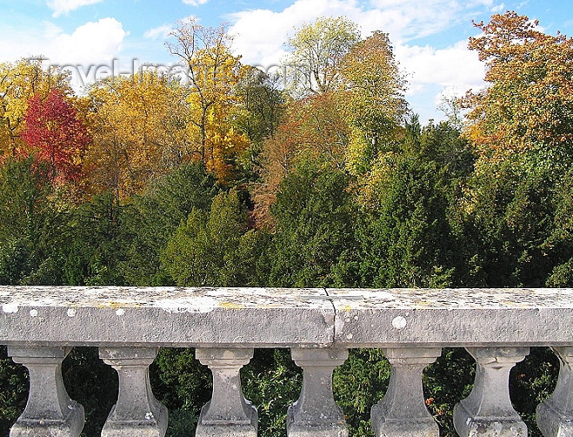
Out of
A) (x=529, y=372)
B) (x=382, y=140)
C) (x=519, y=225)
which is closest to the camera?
(x=529, y=372)

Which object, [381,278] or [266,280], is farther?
[266,280]

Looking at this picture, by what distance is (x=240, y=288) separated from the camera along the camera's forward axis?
1.91 meters

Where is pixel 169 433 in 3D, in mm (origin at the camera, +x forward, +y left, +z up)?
(9618, 2086, -3807)

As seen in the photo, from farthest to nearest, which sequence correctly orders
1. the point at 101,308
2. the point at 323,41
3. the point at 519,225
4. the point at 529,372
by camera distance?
1. the point at 323,41
2. the point at 519,225
3. the point at 529,372
4. the point at 101,308

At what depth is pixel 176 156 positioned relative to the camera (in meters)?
25.5

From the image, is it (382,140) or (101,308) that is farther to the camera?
(382,140)

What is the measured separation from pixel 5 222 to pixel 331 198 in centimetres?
1046

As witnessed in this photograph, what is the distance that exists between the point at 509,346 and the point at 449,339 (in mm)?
212

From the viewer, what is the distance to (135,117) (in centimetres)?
2719

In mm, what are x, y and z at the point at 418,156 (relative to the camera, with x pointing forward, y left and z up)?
(13925, -3394, 1597)

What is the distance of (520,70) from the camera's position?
1694 centimetres

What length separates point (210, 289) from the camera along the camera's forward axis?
1848 millimetres

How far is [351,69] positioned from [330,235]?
12.3 metres

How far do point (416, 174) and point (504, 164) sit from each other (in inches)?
212

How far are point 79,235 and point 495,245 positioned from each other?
12746 millimetres

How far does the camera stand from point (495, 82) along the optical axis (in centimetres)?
1805

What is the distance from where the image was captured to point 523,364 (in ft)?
33.7

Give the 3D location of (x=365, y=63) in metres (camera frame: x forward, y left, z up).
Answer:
(22.31, -3.26, 6.40)

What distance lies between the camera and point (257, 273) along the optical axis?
13016 mm

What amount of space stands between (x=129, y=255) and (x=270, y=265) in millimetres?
5005

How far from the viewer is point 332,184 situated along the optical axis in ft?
42.3

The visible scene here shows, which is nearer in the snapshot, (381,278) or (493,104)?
(381,278)
